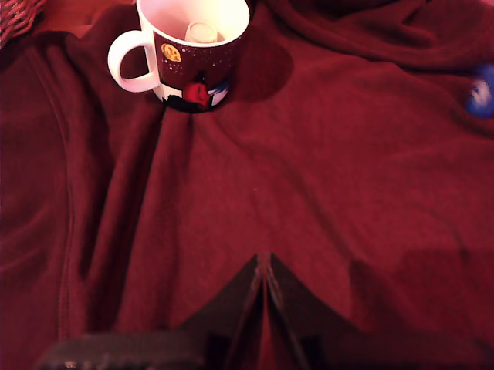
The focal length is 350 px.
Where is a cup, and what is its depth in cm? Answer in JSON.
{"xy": [179, 53], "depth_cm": 24.6}
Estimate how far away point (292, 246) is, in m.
0.26
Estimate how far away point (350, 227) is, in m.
0.27
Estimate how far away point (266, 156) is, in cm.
29.3
